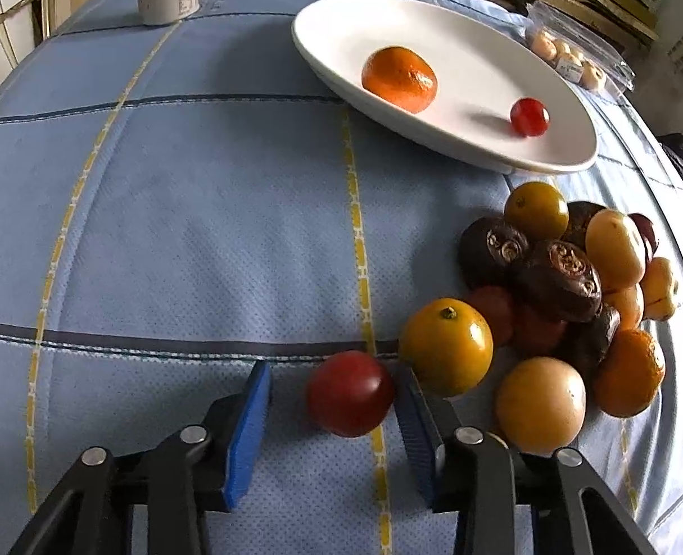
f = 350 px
Q: Of the point at column 268, row 376 and the point at column 344, row 170, which lies nearer to the camera?
1. the point at column 344, row 170
2. the point at column 268, row 376
A: 2
Q: What's the 3D distance the point at column 286, row 277 to the point at column 268, row 376?
1. 3.5 in
2. 2.0 in
A: 2
Q: How far is the point at column 134, row 300 away from the point at column 57, row 296?
1. 5.6 in
2. 10.0 in
3. 1.8 in
4. 3.2 in
A: 3
Q: Say the depth of the point at column 134, row 300.
1. 8.0 in
2. 3.4 in
3. 12.3 in
4. 5.2 in
A: 4
Q: please estimate depth for the point at column 286, row 277
1. 10.5 in
2. 5.9 in
A: 2
Q: Distance of the point at column 62, row 327 from camera < 7 in?
1. Yes
2. No
A: 1
Q: the depth at the point at column 57, row 296?
1. 4.9 in
2. 1.2 in
3. 2.4 in
4. 0.6 in
A: 1
Q: Give me the depth of the point at column 384, row 237.
1. 6.6 in
2. 52.3 in
3. 26.2 in
4. 13.1 in
A: 1
